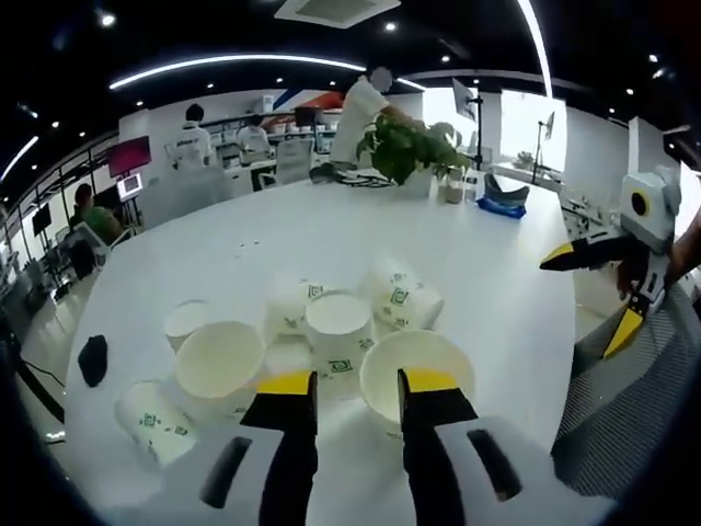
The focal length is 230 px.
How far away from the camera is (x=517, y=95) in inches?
125.62

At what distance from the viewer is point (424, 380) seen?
88 mm

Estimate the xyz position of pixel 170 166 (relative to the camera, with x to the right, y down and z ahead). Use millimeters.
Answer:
(-1787, -923, 1557)

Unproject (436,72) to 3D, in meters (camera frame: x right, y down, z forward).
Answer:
(1.867, -4.341, 3.759)

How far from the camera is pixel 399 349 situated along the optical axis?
14.6 cm

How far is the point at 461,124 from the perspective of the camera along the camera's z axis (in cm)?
417.4

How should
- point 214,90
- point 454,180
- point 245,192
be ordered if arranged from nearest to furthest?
point 454,180, point 245,192, point 214,90

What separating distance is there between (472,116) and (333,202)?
200.2 cm

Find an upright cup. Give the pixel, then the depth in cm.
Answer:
(383,367), 13.8 cm

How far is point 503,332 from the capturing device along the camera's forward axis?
0.240 m

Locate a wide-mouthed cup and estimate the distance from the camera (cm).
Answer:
[220,359], 13.6 cm

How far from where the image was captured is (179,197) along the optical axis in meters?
0.753

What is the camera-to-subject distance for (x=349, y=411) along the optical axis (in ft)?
0.575

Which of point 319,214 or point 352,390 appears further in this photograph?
point 319,214

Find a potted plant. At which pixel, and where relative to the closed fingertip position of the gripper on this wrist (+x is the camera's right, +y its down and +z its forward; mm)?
[411,148], offset (176, -402, 520)

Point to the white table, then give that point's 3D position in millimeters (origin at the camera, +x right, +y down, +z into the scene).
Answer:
(329, 236), at (-57, -56, 503)

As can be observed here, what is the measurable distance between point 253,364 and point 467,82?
246.69 inches

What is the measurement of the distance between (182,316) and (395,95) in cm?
696.3

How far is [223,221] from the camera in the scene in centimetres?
63.7

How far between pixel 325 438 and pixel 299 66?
5.800m

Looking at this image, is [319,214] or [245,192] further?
[245,192]
